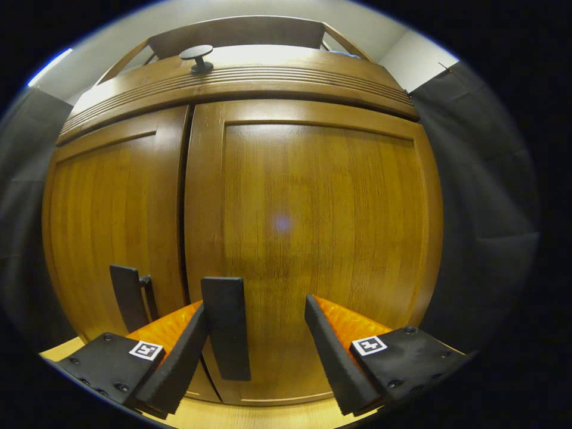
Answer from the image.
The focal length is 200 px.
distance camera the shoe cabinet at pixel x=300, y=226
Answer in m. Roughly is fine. Looks like 0.15 metres.
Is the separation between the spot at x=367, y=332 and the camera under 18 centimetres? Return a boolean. True
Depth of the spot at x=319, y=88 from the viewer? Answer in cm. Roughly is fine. Roughly 16 centimetres.
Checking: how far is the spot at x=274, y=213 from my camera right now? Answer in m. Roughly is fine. 0.14 metres.
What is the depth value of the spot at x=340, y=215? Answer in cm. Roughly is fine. Approximately 15 centimetres.
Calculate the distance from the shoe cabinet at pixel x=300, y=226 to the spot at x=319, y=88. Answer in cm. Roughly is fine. Looks like 16 centimetres.
